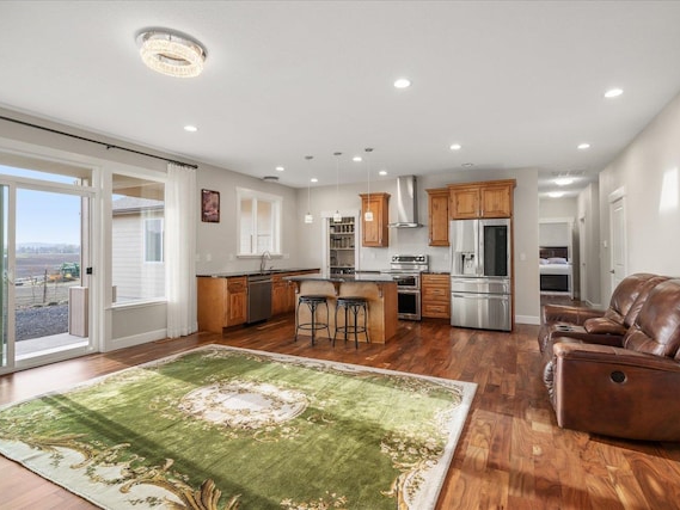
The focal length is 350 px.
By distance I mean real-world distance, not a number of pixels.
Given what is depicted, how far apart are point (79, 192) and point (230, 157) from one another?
2.11m

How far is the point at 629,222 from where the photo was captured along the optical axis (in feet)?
15.5

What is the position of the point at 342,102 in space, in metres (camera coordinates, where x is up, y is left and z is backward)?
(1.58, -0.03, -3.64)

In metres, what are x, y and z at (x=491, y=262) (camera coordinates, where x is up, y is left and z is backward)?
(-0.12, -2.57, -5.81)

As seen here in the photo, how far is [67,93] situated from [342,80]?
2.69 meters

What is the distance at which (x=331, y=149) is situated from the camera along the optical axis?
17.6ft

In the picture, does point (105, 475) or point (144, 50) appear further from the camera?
point (144, 50)

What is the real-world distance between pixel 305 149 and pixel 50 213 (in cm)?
332

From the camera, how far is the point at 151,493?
1.96 m

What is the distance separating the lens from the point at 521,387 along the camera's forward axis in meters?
3.33

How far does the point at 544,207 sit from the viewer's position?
10.2 meters

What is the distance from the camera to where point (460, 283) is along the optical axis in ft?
19.8

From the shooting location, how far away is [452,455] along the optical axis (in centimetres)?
221

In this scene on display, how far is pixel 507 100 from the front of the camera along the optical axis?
3.52m

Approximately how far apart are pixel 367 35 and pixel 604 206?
6080 mm

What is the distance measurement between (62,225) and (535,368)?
596cm

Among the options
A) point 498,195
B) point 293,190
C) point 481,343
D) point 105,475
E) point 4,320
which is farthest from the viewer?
point 293,190

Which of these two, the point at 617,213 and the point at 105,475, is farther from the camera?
the point at 617,213

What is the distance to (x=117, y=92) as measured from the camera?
11.5 feet

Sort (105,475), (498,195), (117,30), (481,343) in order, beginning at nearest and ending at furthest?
1. (105,475)
2. (117,30)
3. (481,343)
4. (498,195)

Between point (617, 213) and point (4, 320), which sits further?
point (617, 213)

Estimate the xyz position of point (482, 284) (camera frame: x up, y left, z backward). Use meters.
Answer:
(-0.51, -2.43, -5.86)

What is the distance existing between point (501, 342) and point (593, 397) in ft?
9.09
